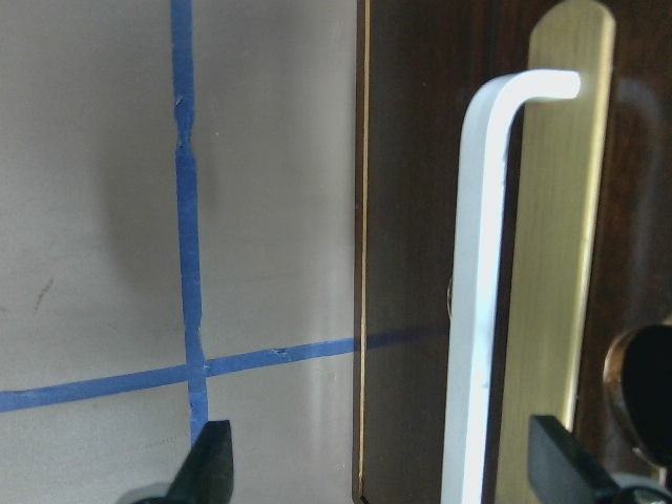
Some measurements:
Prompt: Compute the depth of the surface at [410, 291] in camera coordinates. Round it. Write numbers in words.
Response: Twenty-five centimetres

Prompt: Taking the surface at [537, 337] as the reference, how far behind it is the surface at [92, 403] in depth? Round it. Write numbers in words.
Response: Ten centimetres

Prompt: Say how far the surface at [92, 403] is from the surface at [59, 177]. Round it. Write numbers in words.
Response: Twelve centimetres

Prompt: Of the two, the surface at [590, 237] and the surface at [59, 177], which is closest to the camera?
Response: The surface at [590, 237]

Prompt: Compute the depth of the surface at [267, 380] in camera coordinates. Round it. Write numbers in words.
Response: Thirty centimetres

Prompt: Where along the depth axis is the surface at [427, 384], counting from the camera? Round it. Write numbers in words.
Response: Twenty-four centimetres

Prompt: How far from the surface at [537, 337] is the surface at [427, 384]? Round it. Write numbers in words.
Response: Nine centimetres

